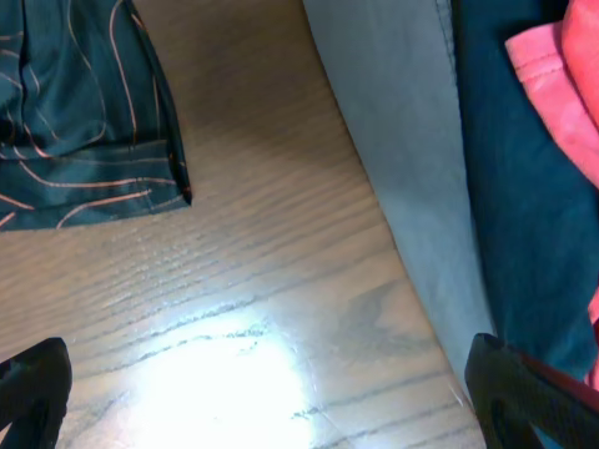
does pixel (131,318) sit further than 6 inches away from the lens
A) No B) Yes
B
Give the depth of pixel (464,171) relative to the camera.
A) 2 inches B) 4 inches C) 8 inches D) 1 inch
C
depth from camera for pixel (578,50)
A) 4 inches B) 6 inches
B
